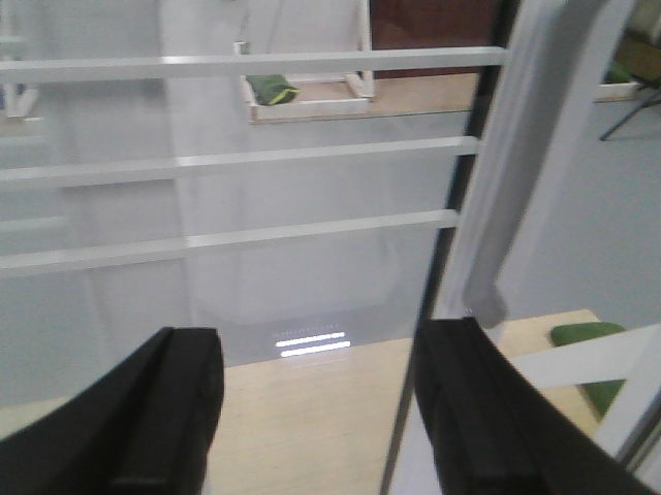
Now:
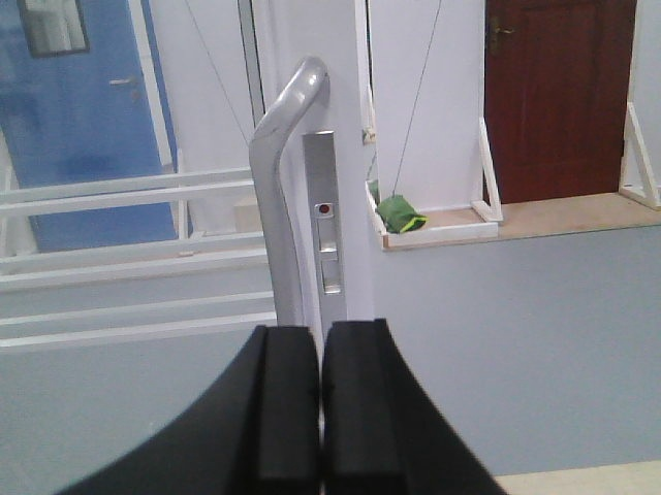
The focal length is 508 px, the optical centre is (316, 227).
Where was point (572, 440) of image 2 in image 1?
hidden
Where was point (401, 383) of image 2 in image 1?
on the gripper
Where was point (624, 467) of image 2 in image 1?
hidden
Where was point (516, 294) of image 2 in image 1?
[378, 174]
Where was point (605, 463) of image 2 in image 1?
hidden
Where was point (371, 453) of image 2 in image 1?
on the gripper
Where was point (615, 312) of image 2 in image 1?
hidden
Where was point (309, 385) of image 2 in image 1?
on the gripper
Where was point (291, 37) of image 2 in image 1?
out of view
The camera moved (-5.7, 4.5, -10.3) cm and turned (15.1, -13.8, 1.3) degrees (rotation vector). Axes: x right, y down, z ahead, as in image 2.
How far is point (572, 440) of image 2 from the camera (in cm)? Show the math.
Match in image 1: hidden, so can't triangulate
Depth by eye ≈ 138.1 cm
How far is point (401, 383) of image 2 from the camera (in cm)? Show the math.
Match in image 1: it moves with the camera, so can't triangulate
Depth by eye ≈ 9.3 cm
